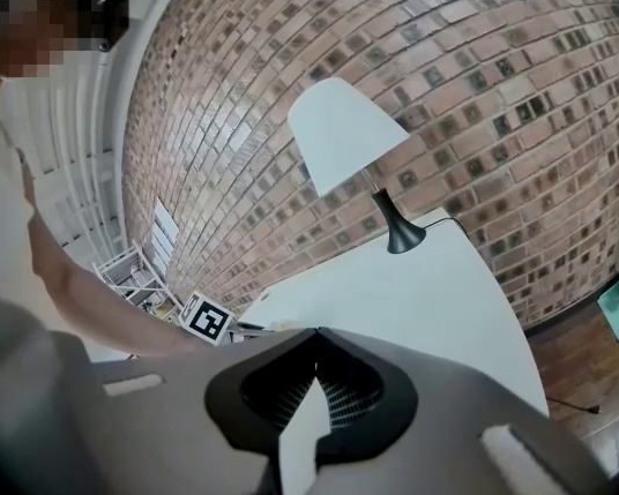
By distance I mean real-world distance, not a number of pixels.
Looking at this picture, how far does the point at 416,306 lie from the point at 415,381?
20.5cm

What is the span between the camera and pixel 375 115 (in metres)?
0.23

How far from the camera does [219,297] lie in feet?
3.98

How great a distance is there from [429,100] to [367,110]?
8.80 inches

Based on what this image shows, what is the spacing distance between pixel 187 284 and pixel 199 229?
87.1cm

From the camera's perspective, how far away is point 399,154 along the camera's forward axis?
0.37m

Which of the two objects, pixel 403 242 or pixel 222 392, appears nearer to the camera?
pixel 222 392

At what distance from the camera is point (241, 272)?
2.984 feet

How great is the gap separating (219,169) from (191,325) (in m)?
0.61

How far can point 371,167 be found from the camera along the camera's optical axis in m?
0.42

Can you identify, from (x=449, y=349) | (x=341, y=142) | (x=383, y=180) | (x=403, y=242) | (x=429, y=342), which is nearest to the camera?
(x=449, y=349)

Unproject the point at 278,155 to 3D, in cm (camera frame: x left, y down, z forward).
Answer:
(9.8, -28.9, 50.3)

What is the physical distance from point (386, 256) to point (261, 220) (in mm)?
480

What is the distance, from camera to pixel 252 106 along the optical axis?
17.74 inches

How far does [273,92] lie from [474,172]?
1.941 ft

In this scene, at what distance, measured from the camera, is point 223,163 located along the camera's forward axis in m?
0.60

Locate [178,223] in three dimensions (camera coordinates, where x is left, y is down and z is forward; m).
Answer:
(0.848, -0.152, 0.978)

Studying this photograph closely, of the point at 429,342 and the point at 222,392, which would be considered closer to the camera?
the point at 222,392

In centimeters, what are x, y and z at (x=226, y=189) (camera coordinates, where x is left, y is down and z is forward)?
(34.2, -23.6, 66.4)

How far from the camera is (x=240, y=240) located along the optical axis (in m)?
0.78

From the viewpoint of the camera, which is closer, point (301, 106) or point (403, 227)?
point (301, 106)

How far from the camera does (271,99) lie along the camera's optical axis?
1.375 feet

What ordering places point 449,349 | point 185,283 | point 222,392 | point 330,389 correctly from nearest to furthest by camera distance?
point 222,392 < point 330,389 < point 449,349 < point 185,283
